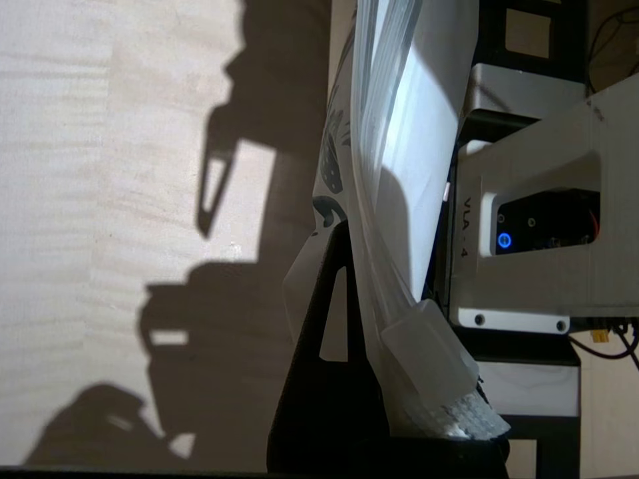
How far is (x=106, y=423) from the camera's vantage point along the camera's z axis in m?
0.23

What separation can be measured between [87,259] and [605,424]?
1593 millimetres

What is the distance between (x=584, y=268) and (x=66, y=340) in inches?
12.53

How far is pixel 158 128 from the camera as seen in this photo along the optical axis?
25.3 centimetres

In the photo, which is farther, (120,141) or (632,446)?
(632,446)

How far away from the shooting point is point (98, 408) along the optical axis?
22.9 centimetres

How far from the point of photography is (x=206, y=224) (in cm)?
25.5

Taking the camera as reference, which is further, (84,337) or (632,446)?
(632,446)

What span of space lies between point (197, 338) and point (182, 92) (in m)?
0.14

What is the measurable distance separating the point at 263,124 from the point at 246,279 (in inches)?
3.79

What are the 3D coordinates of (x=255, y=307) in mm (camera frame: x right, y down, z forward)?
(-37, 40, 257)

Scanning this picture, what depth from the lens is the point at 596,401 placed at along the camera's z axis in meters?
1.31

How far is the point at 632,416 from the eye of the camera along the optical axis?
1321 mm

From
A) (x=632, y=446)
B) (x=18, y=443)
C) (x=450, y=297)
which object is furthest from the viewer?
(x=632, y=446)

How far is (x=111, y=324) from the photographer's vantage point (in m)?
0.23

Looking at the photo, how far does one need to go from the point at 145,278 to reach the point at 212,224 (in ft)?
0.16

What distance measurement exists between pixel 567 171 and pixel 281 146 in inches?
8.57

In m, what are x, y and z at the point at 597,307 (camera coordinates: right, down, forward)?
(0.183, 0.045, 0.278)

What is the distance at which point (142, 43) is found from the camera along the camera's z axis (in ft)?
0.84

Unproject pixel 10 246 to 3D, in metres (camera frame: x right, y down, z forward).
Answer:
(-0.161, 0.004, 0.227)

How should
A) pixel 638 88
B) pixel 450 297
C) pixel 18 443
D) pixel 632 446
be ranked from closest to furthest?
1. pixel 18 443
2. pixel 638 88
3. pixel 450 297
4. pixel 632 446

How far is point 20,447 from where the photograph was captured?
218 millimetres

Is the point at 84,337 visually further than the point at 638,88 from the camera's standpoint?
No
